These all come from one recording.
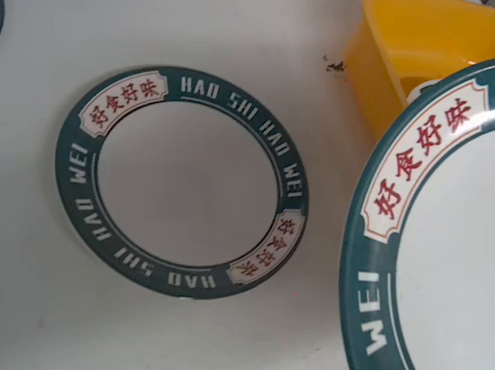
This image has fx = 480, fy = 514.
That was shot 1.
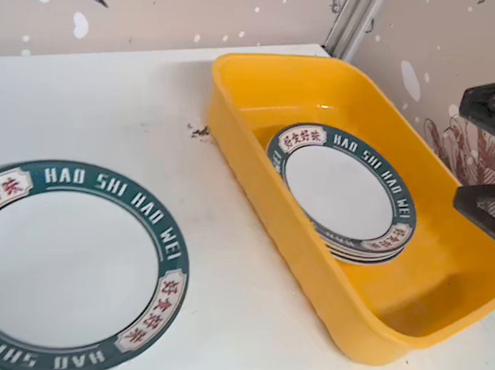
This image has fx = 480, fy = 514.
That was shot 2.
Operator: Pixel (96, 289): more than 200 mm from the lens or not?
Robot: Yes.
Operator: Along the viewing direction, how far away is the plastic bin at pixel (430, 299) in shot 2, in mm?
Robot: Approx. 508 mm.
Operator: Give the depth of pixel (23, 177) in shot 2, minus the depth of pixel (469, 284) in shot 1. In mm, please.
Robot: 225 mm.
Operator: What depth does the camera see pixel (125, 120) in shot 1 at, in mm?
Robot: Approx. 368 mm.
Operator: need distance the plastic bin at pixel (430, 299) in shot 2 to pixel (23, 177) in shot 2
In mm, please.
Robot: Approx. 408 mm.
